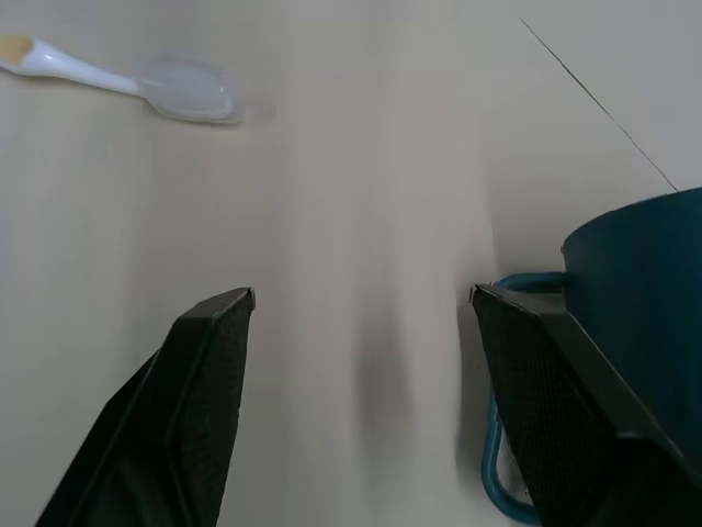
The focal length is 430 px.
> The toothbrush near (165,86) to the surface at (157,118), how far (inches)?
0.6 in
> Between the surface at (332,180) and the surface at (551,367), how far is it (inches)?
5.5 in
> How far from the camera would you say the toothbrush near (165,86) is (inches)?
7.5 in
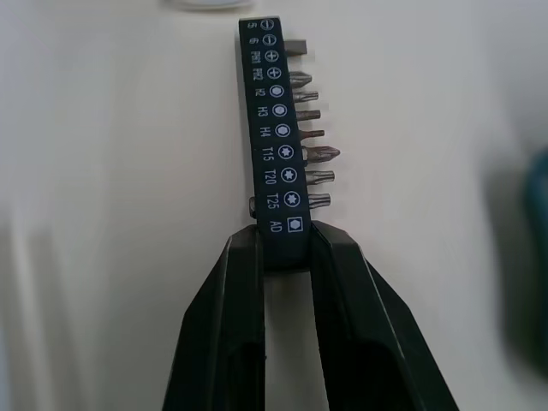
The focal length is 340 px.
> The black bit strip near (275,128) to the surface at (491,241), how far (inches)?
2.9 in
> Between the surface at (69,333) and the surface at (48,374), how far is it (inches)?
0.4 in
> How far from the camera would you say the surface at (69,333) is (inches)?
3.6 in
